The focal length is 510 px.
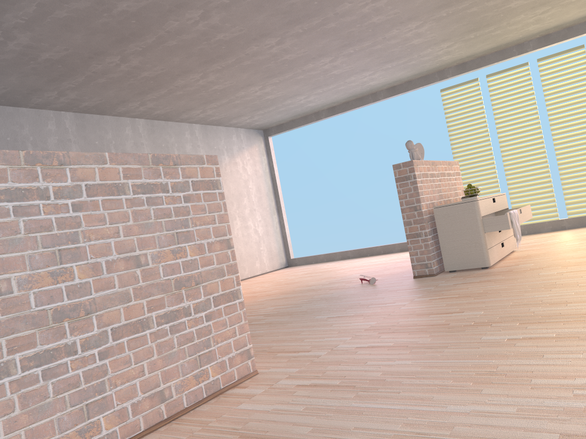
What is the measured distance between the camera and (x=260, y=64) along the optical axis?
5507mm

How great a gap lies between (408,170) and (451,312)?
1.91 m

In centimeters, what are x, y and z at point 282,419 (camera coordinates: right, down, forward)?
(-4, 69, 176)

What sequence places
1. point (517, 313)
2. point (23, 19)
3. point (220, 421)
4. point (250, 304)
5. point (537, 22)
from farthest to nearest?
1. point (537, 22)
2. point (250, 304)
3. point (23, 19)
4. point (517, 313)
5. point (220, 421)

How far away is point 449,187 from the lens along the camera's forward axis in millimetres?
5276

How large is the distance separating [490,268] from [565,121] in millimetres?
3136

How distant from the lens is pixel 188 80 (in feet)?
18.4

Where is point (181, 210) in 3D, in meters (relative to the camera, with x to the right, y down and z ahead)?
(-0.48, -0.04, 2.18)

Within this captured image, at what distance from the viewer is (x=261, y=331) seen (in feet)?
11.2

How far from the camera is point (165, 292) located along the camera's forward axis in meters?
2.03

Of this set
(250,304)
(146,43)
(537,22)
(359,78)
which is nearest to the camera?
(146,43)

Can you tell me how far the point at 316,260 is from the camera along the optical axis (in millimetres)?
8619

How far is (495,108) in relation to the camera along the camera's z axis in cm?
685

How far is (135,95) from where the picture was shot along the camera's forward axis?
19.0ft

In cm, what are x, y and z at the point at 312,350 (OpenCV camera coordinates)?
(10, 69, 266)

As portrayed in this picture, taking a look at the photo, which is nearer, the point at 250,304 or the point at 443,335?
the point at 443,335

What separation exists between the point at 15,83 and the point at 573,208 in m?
6.48

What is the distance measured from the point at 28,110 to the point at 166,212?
170 inches

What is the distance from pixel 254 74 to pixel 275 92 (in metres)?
0.94

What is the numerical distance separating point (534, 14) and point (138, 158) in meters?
5.17

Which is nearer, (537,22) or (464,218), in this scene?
(464,218)

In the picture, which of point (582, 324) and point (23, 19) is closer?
point (582, 324)

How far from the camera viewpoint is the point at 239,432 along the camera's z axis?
171 cm
